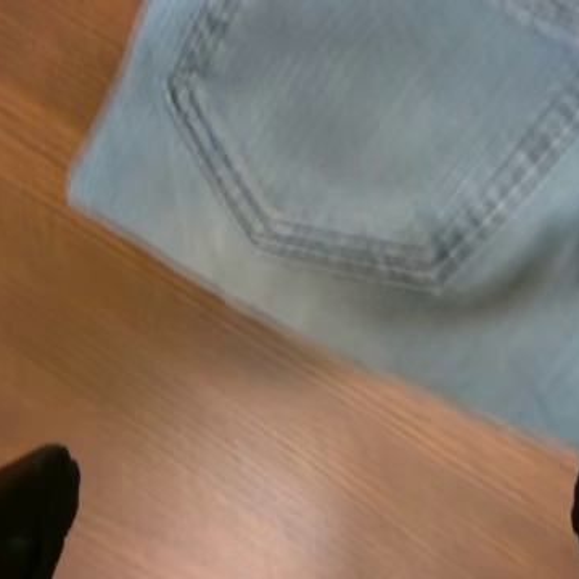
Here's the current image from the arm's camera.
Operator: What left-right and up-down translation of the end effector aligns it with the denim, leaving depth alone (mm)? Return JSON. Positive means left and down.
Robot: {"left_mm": -55, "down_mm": -17}
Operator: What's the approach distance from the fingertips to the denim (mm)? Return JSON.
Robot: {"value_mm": 149}
